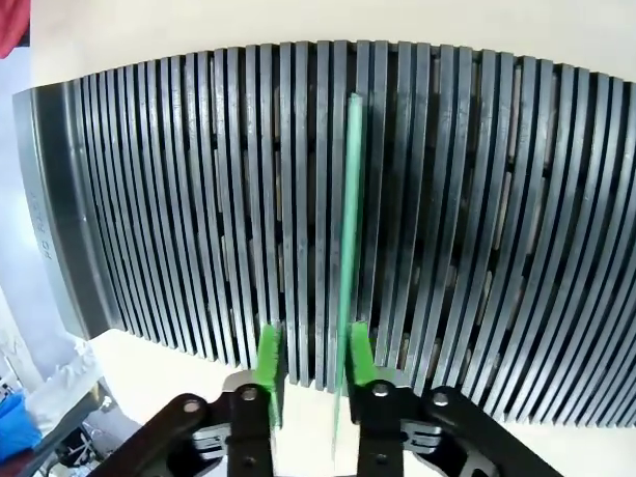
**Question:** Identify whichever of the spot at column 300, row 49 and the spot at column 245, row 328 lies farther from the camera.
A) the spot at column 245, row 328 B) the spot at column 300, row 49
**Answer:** A

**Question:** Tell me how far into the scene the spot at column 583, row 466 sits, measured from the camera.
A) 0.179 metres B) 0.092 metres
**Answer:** A

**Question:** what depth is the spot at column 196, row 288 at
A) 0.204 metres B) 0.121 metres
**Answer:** A

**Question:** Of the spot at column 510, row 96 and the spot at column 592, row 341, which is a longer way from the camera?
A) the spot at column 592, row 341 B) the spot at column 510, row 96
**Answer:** A

